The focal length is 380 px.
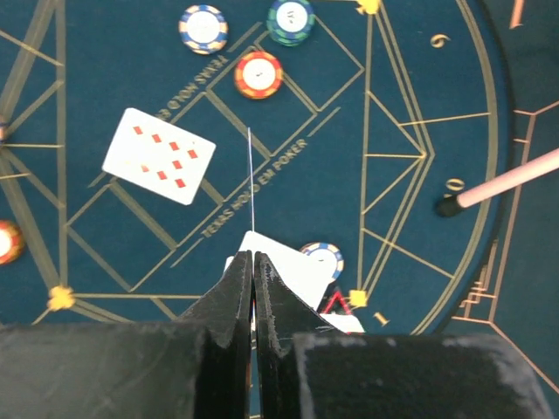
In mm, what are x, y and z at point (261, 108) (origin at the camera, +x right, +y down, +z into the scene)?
(-18, -96, 363)

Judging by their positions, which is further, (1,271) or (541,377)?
(541,377)

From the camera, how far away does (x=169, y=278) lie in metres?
0.36

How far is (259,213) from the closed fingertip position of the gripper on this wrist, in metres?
0.22

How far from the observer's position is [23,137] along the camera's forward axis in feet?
1.12

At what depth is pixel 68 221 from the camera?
0.35 m

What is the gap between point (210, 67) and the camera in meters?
0.35

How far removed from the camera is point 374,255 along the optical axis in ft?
1.26

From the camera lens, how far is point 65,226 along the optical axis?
34.9 centimetres

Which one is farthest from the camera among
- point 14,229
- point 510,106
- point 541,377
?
point 541,377

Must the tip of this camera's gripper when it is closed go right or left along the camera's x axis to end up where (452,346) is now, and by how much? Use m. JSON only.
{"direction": "right", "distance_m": 0.026}

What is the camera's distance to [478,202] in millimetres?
391

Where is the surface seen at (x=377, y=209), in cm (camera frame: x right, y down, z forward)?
(9.6, 0.0, 38.0)

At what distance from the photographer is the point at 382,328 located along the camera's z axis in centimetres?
38.9

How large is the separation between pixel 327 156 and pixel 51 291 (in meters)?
0.30

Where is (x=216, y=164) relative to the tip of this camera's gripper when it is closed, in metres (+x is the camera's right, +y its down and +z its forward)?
(-0.050, -0.071, 0.214)

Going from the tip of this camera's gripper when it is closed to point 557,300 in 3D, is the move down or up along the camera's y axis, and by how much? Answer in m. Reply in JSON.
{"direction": "down", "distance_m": 0.067}

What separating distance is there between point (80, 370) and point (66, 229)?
0.37m

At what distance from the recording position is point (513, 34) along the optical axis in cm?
38.8

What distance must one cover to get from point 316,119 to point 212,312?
309 millimetres

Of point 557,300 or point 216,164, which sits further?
point 557,300

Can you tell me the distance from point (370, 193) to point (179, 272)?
7.97 inches

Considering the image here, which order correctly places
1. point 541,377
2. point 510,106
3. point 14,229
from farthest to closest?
point 541,377
point 510,106
point 14,229

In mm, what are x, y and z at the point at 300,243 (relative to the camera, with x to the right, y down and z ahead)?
(20, 34, 375)

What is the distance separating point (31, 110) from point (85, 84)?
0.185 ft

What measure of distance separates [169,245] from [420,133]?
26.8 cm
